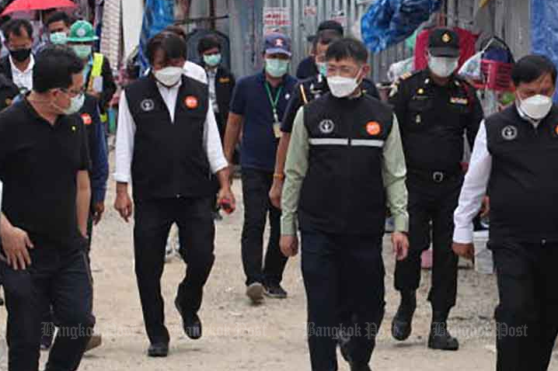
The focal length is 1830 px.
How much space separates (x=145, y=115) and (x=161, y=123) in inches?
4.2

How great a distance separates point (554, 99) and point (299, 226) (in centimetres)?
279

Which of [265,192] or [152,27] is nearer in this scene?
[265,192]

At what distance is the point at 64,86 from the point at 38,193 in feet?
1.72

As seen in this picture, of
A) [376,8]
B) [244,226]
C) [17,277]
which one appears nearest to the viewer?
[17,277]

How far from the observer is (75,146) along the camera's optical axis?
28.2 feet

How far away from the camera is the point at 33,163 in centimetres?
844

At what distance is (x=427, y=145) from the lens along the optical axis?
10839mm

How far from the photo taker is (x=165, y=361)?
425 inches

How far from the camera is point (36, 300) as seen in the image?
8.42 m

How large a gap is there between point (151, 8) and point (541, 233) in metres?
16.5

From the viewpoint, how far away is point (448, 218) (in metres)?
10.9

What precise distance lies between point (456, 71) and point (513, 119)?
2.24 metres

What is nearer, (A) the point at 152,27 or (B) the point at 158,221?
(B) the point at 158,221

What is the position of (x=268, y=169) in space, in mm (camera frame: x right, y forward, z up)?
(-74, 12915, 113)

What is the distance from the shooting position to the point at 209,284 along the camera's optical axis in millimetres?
13718

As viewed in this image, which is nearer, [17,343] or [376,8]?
[17,343]

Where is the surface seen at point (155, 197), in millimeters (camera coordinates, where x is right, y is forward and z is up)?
(-713, 10552, -69)

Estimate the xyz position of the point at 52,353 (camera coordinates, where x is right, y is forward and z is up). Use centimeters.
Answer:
(-108, 876, -80)

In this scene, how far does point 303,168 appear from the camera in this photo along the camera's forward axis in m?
9.46

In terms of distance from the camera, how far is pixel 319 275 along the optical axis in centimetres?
929

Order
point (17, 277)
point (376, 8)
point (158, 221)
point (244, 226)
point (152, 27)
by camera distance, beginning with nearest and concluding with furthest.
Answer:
point (17, 277), point (158, 221), point (244, 226), point (376, 8), point (152, 27)

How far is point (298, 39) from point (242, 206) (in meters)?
2.92
